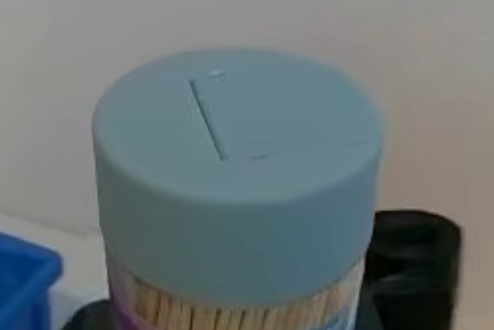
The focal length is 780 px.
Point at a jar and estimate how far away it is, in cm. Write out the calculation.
Position in the image: (239, 158)
Endpoints: (109, 278), (362, 259)
Span in pixels = sqrt((362 - 109)**2 + (278 - 259)**2) = 254 px
Actual span ~ 4.0 cm
Distance = focal length * actual span / span in pixels = 780 * 4.0 / 254 = 12.3 cm
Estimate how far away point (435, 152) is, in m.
0.467
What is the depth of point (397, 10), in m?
0.446
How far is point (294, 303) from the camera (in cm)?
11.5
